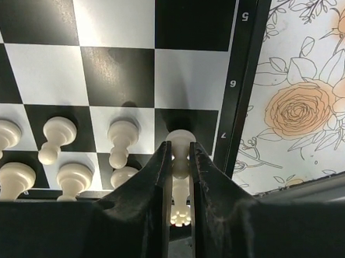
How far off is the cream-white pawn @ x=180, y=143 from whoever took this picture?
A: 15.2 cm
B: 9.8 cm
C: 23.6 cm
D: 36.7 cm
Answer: A
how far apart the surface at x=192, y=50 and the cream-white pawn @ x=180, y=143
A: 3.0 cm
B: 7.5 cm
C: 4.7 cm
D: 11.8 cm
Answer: C
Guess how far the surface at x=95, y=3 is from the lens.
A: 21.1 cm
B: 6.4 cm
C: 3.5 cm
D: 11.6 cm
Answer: D
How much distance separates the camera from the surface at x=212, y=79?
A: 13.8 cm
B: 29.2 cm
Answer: A
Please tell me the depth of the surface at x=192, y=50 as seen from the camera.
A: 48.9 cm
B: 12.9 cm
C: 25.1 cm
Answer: B
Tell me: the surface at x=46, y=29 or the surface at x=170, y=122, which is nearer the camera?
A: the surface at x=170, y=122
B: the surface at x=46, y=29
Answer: B
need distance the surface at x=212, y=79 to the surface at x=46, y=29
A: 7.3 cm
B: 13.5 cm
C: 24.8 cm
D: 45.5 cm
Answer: A
